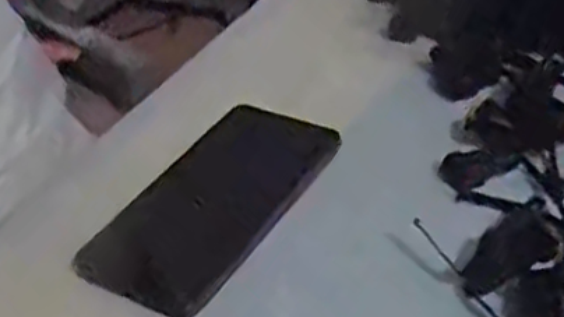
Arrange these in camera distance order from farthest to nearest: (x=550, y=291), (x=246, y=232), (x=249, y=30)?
(x=249, y=30)
(x=246, y=232)
(x=550, y=291)

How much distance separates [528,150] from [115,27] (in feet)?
4.121

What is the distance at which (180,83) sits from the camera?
0.575m

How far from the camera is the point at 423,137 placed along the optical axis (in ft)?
1.728

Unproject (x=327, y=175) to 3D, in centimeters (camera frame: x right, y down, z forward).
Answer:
(2.6, 1.0, 50.6)

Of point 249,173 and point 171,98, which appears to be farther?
point 171,98

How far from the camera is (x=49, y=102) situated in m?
1.162

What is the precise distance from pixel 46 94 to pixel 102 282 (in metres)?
0.767

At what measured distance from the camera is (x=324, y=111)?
1.994 feet

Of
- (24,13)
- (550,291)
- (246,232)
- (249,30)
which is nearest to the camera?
(550,291)

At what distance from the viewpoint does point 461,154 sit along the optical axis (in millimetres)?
508

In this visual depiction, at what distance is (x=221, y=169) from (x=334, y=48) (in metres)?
0.165

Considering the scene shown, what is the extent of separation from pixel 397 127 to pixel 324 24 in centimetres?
13.4

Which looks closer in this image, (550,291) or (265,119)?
(550,291)

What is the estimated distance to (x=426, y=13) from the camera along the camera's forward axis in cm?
63.4

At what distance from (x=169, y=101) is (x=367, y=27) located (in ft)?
0.548

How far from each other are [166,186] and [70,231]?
0.197 ft

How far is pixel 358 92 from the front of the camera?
0.616 metres

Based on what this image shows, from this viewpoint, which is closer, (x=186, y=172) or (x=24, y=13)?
(x=186, y=172)

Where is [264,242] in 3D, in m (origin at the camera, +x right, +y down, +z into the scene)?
(-0.009, 0.045, 0.465)

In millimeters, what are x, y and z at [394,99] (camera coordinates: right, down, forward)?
(71, -37, 554)

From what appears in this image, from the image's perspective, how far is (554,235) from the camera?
452 millimetres

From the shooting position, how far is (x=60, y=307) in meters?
0.426
